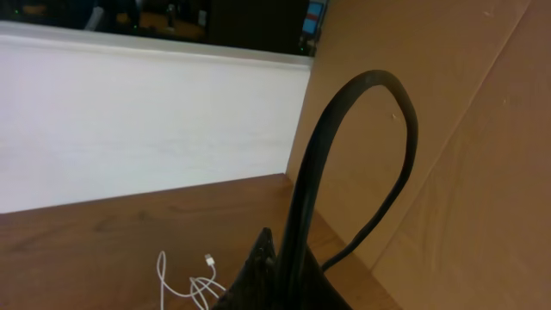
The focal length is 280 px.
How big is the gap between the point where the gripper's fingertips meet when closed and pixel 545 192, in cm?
49.1

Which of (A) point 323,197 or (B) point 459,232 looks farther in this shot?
(A) point 323,197

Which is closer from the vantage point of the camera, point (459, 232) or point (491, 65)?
point (491, 65)

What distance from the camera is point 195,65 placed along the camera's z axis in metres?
0.627

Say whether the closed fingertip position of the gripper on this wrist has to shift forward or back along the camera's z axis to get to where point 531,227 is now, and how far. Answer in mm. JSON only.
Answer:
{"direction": "forward", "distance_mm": 315}

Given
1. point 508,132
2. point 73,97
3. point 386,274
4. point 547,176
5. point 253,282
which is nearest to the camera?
point 253,282

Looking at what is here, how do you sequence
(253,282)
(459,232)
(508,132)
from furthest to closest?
(459,232)
(508,132)
(253,282)

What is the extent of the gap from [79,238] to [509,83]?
0.838m

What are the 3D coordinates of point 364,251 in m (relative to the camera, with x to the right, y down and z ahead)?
(0.227, 0.244, 0.692)

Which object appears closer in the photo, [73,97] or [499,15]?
[499,15]

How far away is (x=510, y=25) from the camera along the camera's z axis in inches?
16.17

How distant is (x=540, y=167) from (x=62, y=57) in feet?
2.614

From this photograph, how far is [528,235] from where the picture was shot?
0.414m

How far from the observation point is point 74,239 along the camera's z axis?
583 mm

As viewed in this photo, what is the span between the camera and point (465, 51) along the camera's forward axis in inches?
18.23

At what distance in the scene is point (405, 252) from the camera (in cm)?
59.5

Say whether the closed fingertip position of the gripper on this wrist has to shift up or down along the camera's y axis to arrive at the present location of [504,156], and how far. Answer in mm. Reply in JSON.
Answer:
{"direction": "up", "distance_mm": 31}

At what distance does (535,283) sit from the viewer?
0.412 m

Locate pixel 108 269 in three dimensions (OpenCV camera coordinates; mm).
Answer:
(-325, 227, 545)

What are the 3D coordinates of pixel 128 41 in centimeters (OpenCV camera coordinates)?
(-28.9, -22.4, 55.5)

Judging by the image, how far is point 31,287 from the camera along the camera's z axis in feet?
1.597

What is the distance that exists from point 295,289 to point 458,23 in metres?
0.569

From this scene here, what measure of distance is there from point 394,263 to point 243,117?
51.3 cm

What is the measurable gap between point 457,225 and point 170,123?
0.636 m

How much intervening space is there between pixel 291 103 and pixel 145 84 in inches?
15.70

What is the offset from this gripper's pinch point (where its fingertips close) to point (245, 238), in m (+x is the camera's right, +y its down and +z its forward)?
(-0.067, 0.174, 0.598)

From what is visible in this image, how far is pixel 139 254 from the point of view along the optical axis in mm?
588
